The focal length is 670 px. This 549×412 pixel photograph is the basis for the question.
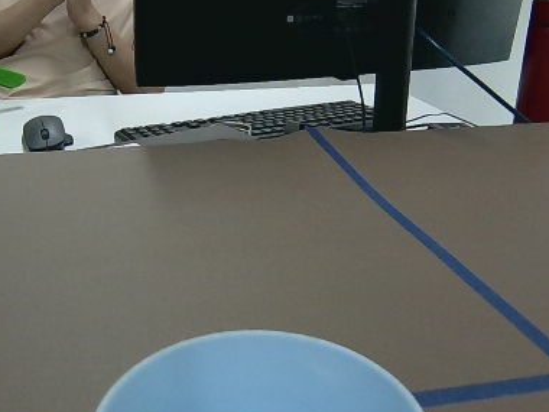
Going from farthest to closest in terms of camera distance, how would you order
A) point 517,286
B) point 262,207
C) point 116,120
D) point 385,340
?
point 116,120
point 262,207
point 517,286
point 385,340

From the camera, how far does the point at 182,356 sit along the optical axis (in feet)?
0.587

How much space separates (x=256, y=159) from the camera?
23.91 inches

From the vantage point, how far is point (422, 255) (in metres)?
0.434

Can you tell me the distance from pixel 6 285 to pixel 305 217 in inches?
8.34

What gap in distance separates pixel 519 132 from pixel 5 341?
0.569 metres

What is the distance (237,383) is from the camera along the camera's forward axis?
0.621 ft

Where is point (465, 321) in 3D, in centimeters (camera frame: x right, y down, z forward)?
(10.0, 6.1, 36.1)

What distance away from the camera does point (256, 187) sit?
0.539 metres

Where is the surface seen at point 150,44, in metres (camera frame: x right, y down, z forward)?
(-0.132, -0.174, 0.705)

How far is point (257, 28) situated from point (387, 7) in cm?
14.1

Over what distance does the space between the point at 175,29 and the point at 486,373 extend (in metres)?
0.514

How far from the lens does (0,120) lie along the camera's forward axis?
42.58 inches

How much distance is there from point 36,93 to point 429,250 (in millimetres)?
1165

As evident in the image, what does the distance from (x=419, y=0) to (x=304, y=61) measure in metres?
0.166

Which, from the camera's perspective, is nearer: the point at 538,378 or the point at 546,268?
the point at 538,378

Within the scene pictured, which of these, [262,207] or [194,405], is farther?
[262,207]

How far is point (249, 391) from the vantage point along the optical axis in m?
0.191

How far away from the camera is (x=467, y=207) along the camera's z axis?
513mm

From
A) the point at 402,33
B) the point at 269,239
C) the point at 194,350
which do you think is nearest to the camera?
the point at 194,350

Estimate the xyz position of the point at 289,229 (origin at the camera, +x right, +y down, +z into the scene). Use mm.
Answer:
(10, 16, 465)

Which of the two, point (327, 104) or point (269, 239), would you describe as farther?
point (327, 104)

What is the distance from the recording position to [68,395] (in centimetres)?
28.9
